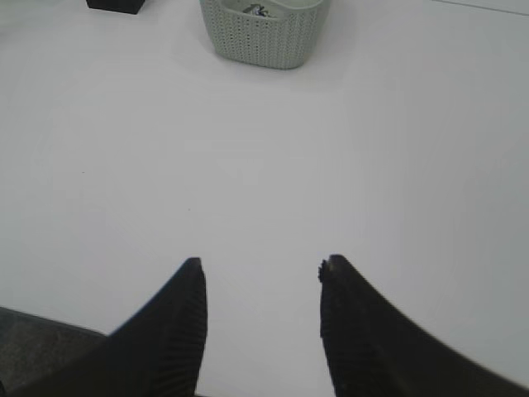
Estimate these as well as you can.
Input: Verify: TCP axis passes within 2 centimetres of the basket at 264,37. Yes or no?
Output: no
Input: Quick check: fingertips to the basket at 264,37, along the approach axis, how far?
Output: roughly 39 centimetres
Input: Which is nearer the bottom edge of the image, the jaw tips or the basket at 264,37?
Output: the jaw tips
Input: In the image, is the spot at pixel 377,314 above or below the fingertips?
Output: below
